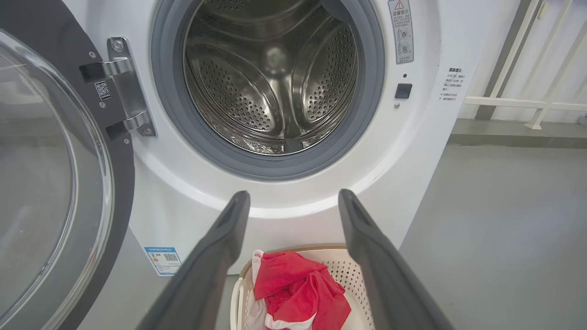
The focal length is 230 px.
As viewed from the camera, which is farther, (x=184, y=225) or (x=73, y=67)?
(x=184, y=225)

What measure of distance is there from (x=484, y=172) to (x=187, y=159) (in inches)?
47.66

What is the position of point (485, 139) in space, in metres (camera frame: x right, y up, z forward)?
(1.095, 0.130, 1.235)

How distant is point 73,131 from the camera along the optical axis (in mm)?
210

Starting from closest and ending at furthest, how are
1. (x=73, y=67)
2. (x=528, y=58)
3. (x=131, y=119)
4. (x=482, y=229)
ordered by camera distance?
(x=73, y=67), (x=131, y=119), (x=482, y=229), (x=528, y=58)

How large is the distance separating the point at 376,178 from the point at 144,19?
415 mm

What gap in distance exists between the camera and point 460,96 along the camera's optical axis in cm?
32.5

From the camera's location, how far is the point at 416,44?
299mm

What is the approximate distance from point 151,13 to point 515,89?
69.70 inches

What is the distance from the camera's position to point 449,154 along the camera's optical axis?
43.77 inches

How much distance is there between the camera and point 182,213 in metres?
0.42

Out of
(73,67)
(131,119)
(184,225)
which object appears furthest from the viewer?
(184,225)

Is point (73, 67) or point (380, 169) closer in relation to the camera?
point (73, 67)

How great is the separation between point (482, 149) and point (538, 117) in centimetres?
51.7

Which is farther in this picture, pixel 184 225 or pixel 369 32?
pixel 184 225

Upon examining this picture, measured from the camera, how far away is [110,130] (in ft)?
0.91

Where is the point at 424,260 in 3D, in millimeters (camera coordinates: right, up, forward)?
(363, -272, 608)

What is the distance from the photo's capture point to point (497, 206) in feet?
2.61

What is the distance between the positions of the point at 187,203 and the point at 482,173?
1190mm

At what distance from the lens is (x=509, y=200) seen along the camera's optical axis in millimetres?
825

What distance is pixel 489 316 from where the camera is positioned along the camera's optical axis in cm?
48.3

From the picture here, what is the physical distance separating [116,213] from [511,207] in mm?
1152

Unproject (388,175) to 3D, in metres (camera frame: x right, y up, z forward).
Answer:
(0.169, -0.026, 0.396)
